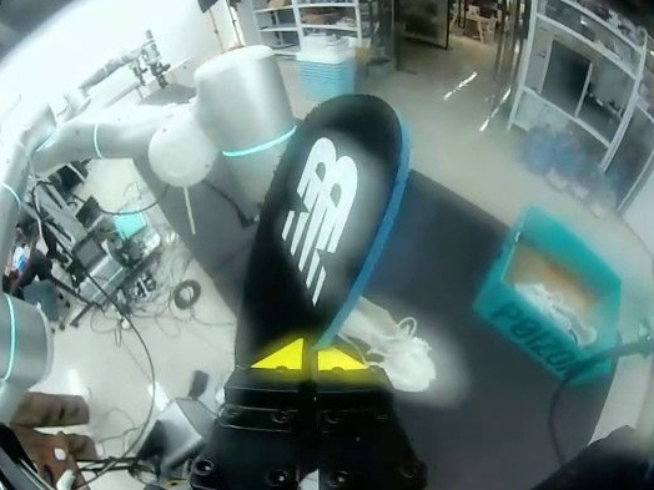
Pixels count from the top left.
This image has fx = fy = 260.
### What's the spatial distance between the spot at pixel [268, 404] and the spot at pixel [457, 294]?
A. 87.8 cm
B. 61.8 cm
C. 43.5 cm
B

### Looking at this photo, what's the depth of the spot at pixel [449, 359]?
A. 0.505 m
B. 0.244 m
A

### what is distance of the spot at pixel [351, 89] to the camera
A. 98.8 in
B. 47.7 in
A

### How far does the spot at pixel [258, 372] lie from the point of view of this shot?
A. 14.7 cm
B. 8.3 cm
B

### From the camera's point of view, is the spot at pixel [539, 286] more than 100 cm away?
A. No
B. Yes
A

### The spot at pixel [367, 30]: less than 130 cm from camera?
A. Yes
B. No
B

